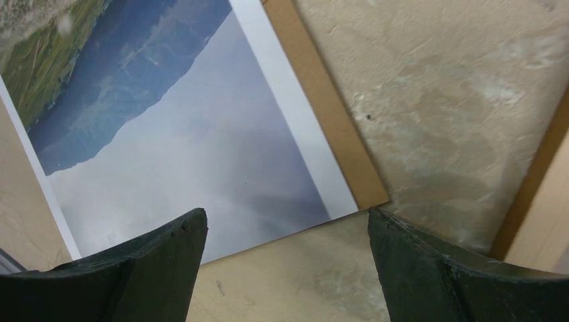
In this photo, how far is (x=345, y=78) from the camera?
145 mm

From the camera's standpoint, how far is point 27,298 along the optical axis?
48 mm

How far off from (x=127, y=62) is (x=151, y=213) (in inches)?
4.44

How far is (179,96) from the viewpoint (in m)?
0.190

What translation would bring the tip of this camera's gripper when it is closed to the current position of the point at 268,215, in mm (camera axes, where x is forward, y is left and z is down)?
(27, 11, 4)

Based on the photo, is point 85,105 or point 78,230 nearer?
point 85,105

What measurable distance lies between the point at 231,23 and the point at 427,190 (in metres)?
0.137

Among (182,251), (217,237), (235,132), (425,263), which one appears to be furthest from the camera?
(217,237)

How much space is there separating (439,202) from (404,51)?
7.2 cm

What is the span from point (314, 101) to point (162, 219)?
14.9 centimetres

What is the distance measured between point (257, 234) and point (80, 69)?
0.197 metres

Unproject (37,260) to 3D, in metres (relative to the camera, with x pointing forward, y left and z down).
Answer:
(0.343, 0.300, 0.114)

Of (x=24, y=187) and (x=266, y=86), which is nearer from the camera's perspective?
(x=266, y=86)

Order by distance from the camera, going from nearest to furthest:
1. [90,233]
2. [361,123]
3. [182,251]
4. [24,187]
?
[182,251] → [361,123] → [90,233] → [24,187]

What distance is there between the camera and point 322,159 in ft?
0.515

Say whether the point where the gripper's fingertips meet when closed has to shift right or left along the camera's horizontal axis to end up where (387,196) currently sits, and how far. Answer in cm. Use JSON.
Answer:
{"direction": "right", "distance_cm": 5.1}

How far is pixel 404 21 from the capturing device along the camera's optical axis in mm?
129

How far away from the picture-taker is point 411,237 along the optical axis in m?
0.099

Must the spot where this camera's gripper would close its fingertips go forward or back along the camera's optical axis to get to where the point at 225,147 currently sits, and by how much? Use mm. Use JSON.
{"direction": "forward", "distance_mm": 32}

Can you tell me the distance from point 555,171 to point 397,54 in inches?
3.13

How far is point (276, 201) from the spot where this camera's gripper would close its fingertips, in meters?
0.024

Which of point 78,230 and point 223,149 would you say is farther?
point 78,230

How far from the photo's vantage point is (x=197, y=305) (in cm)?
22.7

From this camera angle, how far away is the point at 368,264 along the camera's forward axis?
0.519ft

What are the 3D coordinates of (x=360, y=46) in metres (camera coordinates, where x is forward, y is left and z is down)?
(0.139, -0.034, -0.057)

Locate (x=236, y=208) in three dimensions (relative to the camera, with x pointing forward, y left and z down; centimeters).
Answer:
(18.6, 3.4, 2.8)

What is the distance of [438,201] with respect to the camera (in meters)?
0.136
